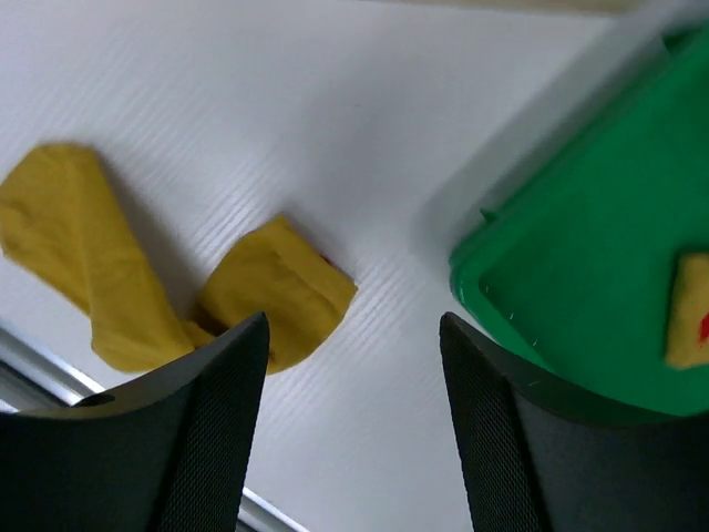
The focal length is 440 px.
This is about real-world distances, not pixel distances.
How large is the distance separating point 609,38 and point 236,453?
0.31 m

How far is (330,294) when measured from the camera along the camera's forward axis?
27.1cm

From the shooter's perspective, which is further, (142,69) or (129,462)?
(142,69)

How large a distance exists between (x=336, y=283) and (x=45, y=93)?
0.624 feet

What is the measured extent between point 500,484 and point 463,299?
16.2 centimetres

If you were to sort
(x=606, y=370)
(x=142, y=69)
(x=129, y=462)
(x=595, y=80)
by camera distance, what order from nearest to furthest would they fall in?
1. (x=129, y=462)
2. (x=142, y=69)
3. (x=595, y=80)
4. (x=606, y=370)

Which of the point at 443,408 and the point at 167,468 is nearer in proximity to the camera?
the point at 167,468

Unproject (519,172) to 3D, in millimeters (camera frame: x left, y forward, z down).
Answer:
(-106, 285, -58)

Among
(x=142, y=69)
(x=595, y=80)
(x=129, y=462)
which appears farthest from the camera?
(x=595, y=80)

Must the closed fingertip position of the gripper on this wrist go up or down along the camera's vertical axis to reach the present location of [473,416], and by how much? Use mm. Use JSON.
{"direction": "down", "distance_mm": 22}

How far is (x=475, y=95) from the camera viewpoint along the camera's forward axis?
0.892 feet

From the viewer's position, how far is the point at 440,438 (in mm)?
317

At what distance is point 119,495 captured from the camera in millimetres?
62

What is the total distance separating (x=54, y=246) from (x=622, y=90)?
0.35 meters

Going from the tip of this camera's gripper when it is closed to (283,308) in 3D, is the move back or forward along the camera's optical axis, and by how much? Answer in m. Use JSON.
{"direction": "forward", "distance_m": 0.116}

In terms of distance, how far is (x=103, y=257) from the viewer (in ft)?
0.74

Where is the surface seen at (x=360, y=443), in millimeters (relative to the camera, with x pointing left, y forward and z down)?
(-3, 309, 130)

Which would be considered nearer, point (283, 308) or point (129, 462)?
point (129, 462)

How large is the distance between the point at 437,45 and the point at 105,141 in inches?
7.87

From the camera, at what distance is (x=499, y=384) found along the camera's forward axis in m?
0.09

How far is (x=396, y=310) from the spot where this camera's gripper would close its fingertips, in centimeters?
14.5

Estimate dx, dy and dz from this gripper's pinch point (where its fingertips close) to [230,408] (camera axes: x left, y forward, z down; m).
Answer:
(0.029, -0.044, 0.019)

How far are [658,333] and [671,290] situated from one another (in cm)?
3.3

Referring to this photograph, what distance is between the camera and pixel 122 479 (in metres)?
0.06

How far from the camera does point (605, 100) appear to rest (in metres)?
0.28

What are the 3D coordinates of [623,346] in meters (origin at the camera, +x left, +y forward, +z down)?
(-0.197, 0.319, 0.064)

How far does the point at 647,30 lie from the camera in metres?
0.28
